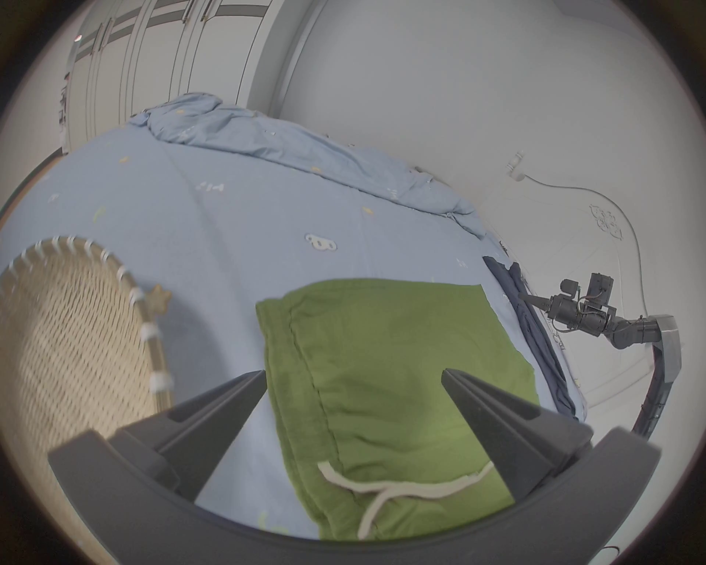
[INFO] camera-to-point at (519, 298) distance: 54.0 cm.
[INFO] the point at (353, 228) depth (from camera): 34.9 cm.
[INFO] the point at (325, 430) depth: 13.2 cm.
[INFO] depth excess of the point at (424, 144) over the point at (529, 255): 44.0 cm.
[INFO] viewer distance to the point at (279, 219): 27.7 cm.
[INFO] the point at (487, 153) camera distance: 115.6 cm.
